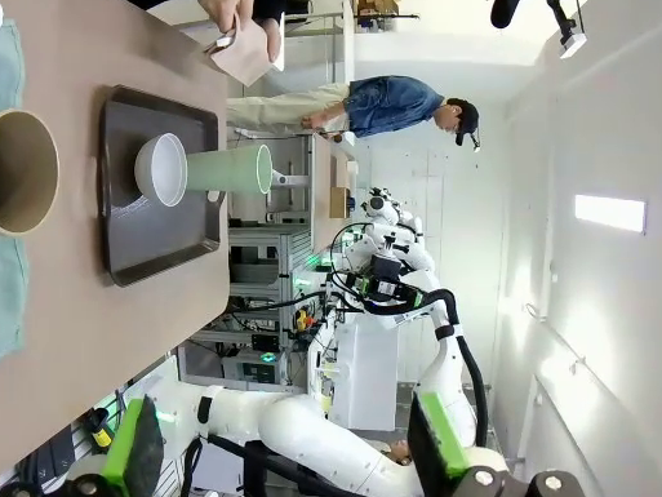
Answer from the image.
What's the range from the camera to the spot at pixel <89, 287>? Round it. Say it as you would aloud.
fifty-eight centimetres
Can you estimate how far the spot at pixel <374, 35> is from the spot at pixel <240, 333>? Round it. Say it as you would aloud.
three hundred nineteen centimetres
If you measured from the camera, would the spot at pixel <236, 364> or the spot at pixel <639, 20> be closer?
the spot at pixel <639, 20>
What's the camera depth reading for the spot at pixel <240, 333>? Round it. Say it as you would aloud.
two hundred fifty-four centimetres
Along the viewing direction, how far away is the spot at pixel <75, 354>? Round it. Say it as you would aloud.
fifty-five centimetres
